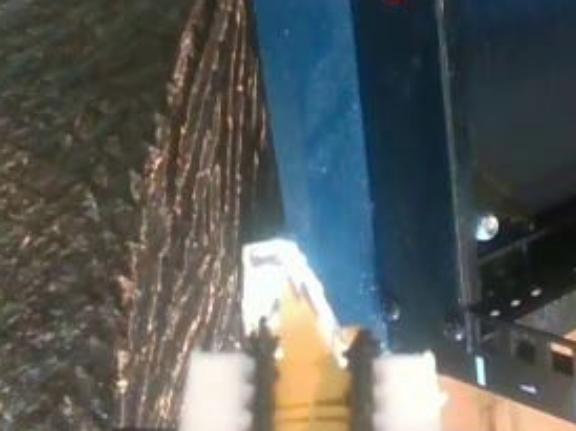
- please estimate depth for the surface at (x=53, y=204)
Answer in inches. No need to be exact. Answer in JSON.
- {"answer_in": 13}
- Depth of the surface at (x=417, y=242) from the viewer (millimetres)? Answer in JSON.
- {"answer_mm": 461}
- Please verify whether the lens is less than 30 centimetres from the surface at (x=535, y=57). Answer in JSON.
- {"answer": false}
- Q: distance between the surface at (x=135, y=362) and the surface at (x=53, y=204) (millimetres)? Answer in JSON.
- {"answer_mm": 52}
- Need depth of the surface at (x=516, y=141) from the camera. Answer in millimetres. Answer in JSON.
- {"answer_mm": 524}
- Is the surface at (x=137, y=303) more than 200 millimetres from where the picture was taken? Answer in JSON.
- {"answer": true}
